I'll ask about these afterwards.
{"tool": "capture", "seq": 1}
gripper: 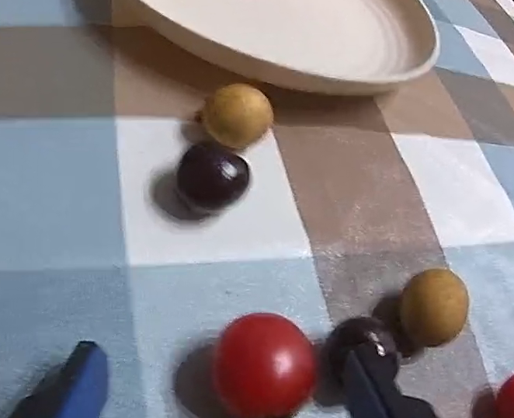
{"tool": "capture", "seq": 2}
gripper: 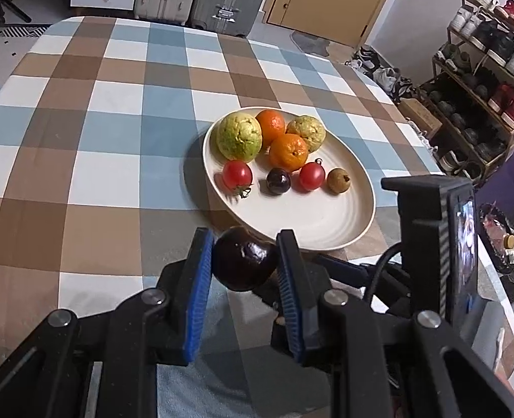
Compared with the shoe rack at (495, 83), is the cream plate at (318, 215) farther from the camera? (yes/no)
No

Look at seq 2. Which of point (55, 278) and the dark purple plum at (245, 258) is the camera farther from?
In terms of distance to the camera, between point (55, 278) and the dark purple plum at (245, 258) the larger belongs to point (55, 278).

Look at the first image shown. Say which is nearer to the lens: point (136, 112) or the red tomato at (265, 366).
In the comparison between point (136, 112) and the red tomato at (265, 366), the closer to the camera is the red tomato at (265, 366).

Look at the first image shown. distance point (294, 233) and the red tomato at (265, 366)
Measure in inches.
Taking depth into account, point (294, 233) and the red tomato at (265, 366) are 3.0 inches apart.

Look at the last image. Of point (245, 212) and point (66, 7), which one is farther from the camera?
Of point (66, 7) and point (245, 212), the more remote from the camera is point (66, 7).

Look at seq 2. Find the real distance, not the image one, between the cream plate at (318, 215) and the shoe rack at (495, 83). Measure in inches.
The distance from the cream plate at (318, 215) to the shoe rack at (495, 83) is 70.3 inches.

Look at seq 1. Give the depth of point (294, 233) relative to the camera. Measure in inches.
From the lens, point (294, 233) is about 7.8 inches away.

